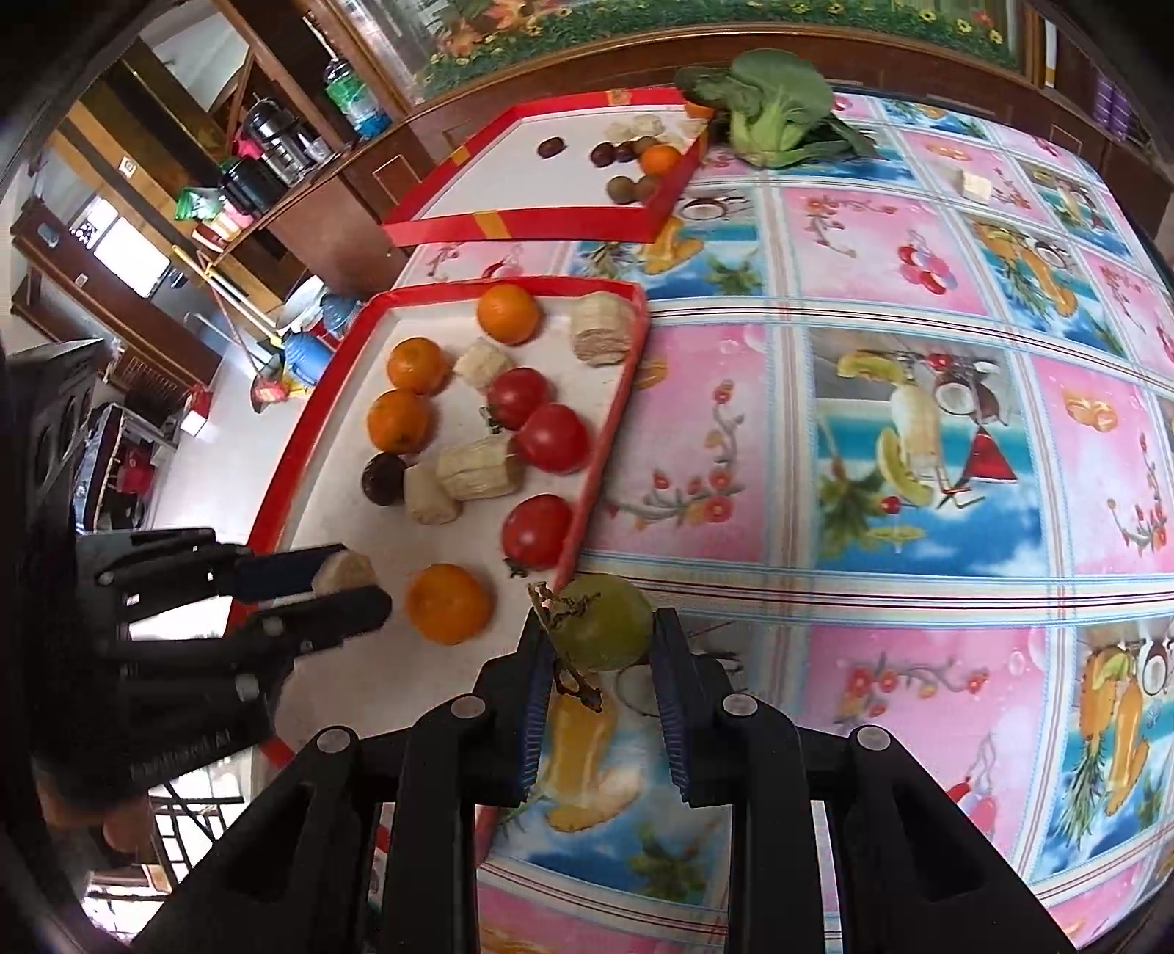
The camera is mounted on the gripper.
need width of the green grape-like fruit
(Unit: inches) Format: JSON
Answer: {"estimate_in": 1.0}
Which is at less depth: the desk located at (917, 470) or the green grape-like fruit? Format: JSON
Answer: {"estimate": "green grape-like fruit"}
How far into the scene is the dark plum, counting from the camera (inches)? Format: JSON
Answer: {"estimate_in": 8.5}
